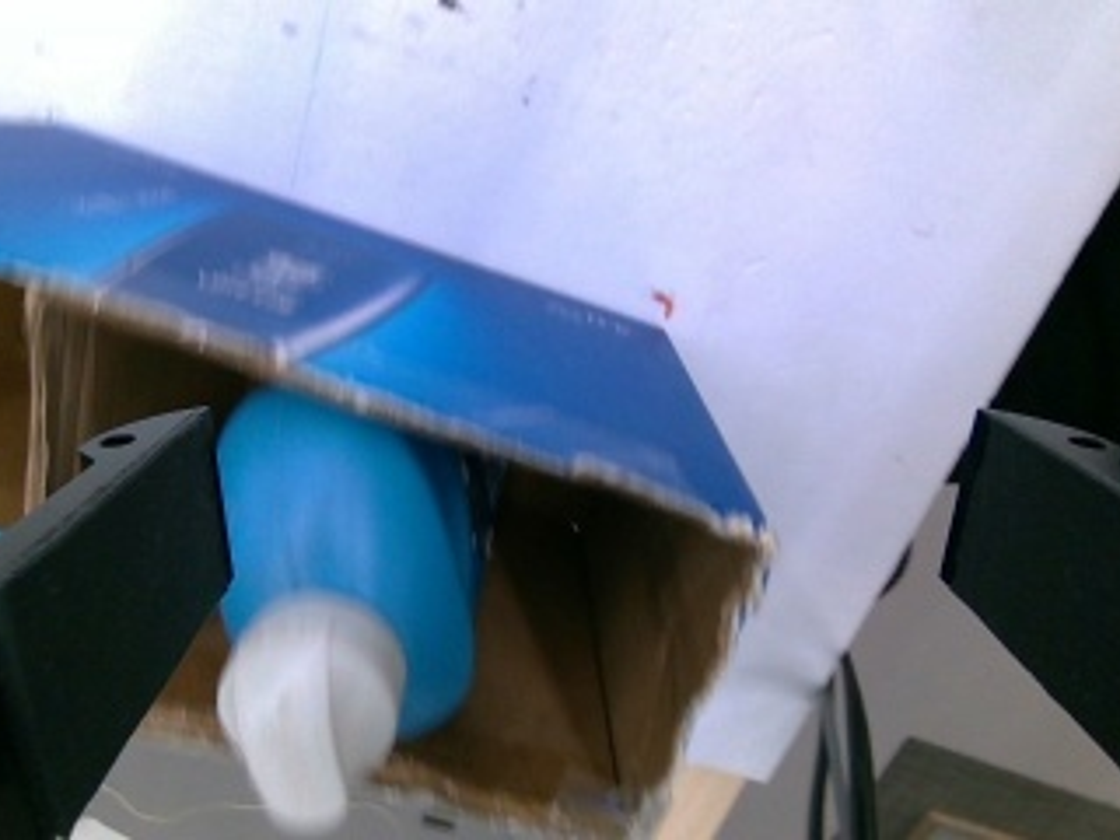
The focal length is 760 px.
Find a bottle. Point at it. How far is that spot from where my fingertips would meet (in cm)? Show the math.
Where the fingertips would meet: pixel (583, 470), depth ≈ 11.4 cm
Bottle: pixel (355, 540), depth ≈ 15.0 cm
Ahead = object depth − fingertip depth = 15.0 − 11.4 = 3.6 cm
Right of the fingertips ≈ -4.2 cm
Down from the fingertips ≈ 1.6 cm
Straight-line distance = √(ahead² + right² + down²) = √(3.6² + (-4.2)² + 1.6²) = 5.8 cm
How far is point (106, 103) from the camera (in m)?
0.279
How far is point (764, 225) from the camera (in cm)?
29.2
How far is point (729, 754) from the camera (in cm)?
38.8
